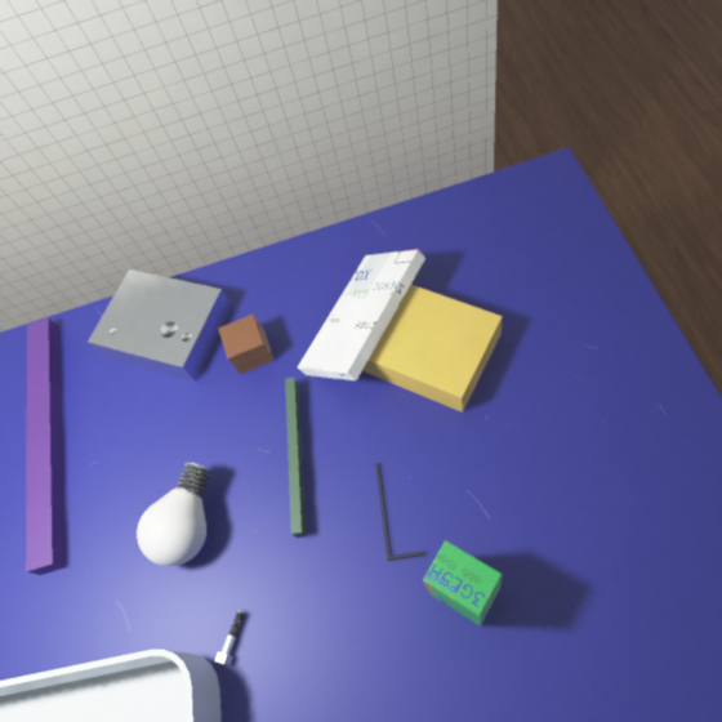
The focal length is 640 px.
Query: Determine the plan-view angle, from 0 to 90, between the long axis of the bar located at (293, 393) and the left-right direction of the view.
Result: 85°.
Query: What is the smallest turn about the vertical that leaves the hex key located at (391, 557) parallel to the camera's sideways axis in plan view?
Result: 84°.
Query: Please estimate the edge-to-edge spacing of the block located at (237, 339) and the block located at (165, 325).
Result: 1.9cm.
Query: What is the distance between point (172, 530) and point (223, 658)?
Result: 11.0cm.
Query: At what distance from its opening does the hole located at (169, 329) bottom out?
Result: 1.6cm.
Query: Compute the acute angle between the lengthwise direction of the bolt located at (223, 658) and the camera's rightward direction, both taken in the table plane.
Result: 72°.
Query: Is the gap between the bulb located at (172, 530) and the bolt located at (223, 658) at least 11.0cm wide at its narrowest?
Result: No.
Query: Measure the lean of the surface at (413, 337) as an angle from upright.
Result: 90°.
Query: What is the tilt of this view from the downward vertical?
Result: 29°.
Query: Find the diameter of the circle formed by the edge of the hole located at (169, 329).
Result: 1.9cm.
